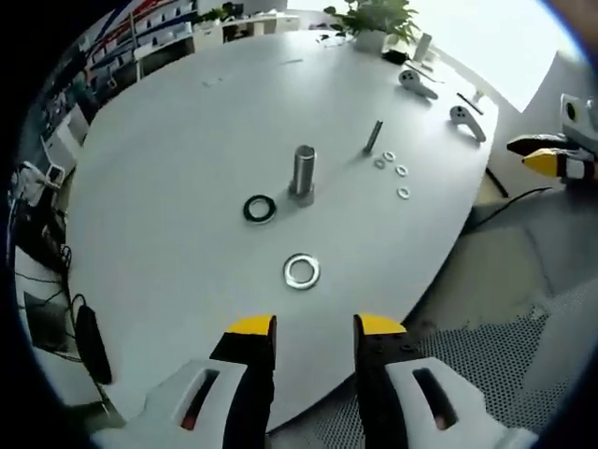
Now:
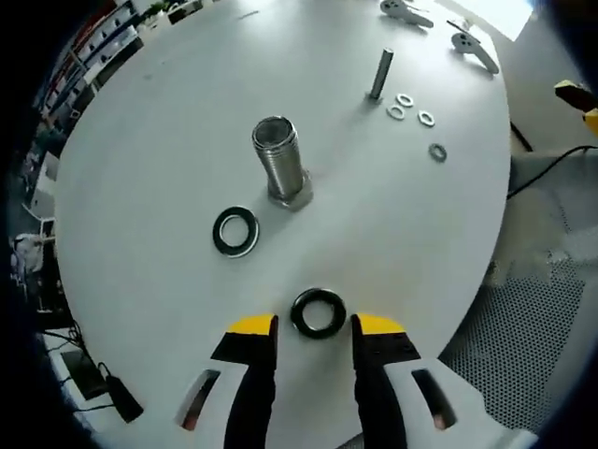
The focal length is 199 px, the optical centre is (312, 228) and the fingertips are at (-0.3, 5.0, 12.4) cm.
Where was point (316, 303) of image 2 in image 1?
[301, 264]
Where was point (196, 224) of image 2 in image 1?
[232, 199]
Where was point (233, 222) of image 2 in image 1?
[260, 203]
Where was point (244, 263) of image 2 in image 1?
[261, 230]
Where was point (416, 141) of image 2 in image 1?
[389, 184]
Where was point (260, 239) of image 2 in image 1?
[275, 218]
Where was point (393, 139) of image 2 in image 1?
[373, 180]
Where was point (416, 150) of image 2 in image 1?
[388, 189]
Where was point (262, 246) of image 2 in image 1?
[276, 222]
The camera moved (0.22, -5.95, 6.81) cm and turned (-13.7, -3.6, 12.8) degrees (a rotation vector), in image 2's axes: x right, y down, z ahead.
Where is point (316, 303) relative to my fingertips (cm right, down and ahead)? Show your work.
Match in image 1: (301, 264)
Lens distortion: small
Corrected for the turn = (301, 264) rotated by (13.7, 3.6, -12.8) degrees = (316, 217)
Shift in y = 217 - 303 = -86 px
Pixels from centre = 217 - 228 = -11 px
Depth = (focal length * move down - pixels from centre * move ahead) / shift = (199 * (-5.95) - (-11) * 6.81) / (-86) = (-1184.05 - (-74.91)) / (-86) = -1109.14 / (-86) = 12.9 cm
Right of the camera: about 0.3 cm
Down from the camera: about 5.1 cm
Offset = (right, down, depth) - fingertips = (0.3, 5.1, 12.9) - (-0.3, 5.0, 12.4) = (0.6, 0.1, 0.5) cm
Is that point where the fingertips would close? yes
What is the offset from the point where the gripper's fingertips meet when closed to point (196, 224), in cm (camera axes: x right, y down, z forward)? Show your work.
Match in image 1: (232, 199)
Lens distortion: significant, but it mostly cancels in the depth
Corrected for the turn = (232, 199) rotated by (13.7, 3.6, -12.8) degrees = (232, 168)
Shift in y = 168 - 224 = -56 px
Pixels from centre = 168 - 228 = -60 px
Depth = (focal length * move down - pixels from centre * move ahead) / shift = (199 * (-5.95) - (-60) * 6.81) / (-56) = (-1184.05 - (-408.6)) / (-56) = -775.45 / (-56) = 13.8 cm
Right of the camera: about -9.2 cm
Down from the camera: about -0.3 cm
Offset = (right, down, depth) - fingertips = (-9.2, -0.3, 13.8) - (-0.3, 5.0, 12.4) = (-8.9, -5.3, 1.4) cm
Is that point where the fingertips would close? no
